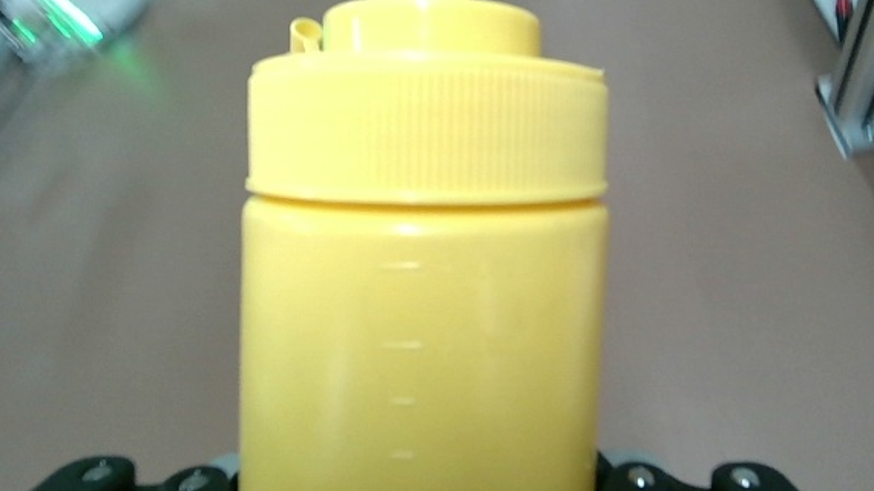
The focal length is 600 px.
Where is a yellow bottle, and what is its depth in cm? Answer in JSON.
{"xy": [423, 221], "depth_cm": 8.0}
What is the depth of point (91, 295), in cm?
66.5
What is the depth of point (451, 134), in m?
0.08
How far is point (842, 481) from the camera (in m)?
0.40
